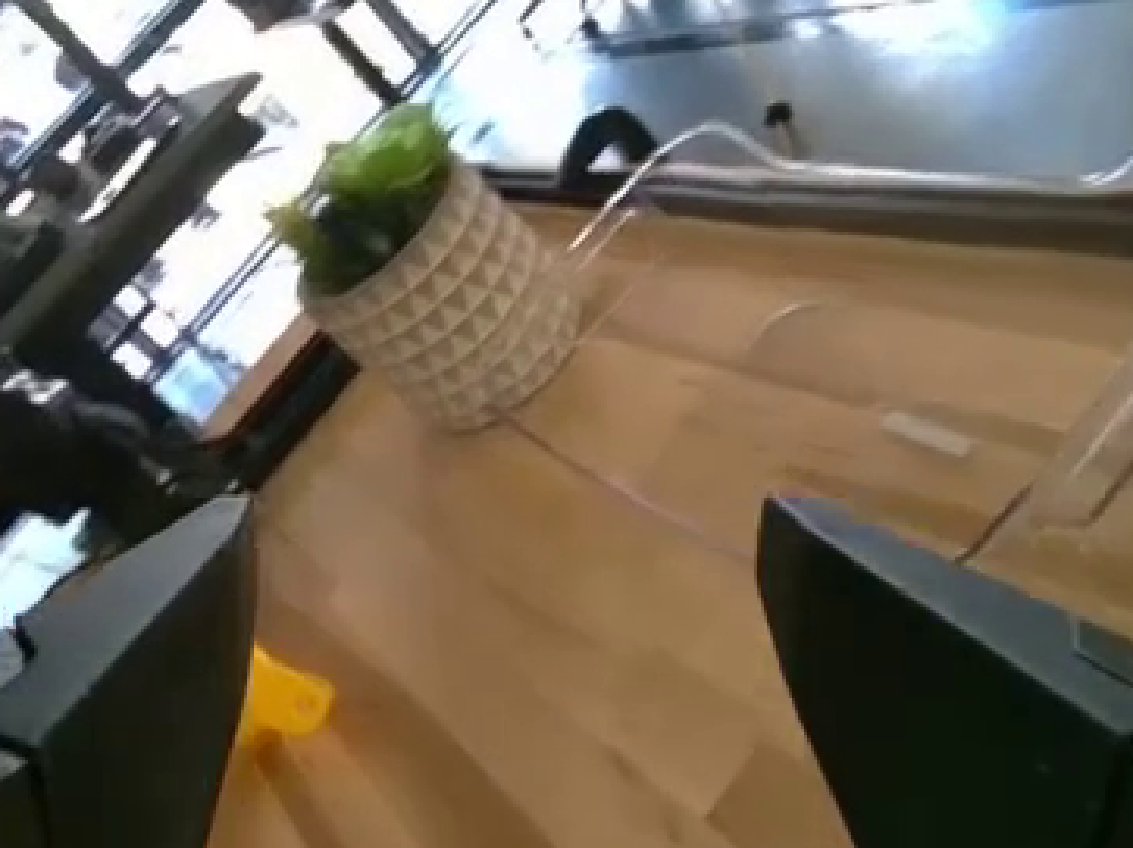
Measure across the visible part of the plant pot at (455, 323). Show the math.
True span ≈ 12.6 cm
Edges: (379, 375), (540, 240)
Span in pixels = √((540 − 379)² + (375 − 240)²) = 210 px
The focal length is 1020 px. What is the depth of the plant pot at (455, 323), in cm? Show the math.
Distance = focal length × true span / span in pixels = 1020 × 12.6 / 210 = 61.2 cm
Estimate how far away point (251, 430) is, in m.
0.797
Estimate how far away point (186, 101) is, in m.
1.218
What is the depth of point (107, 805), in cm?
6.8
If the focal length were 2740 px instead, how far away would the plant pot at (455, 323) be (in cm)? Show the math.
Distance = focal length × true span / span in pixels = 2740 × 12.6 / 210 = 164.4 cm
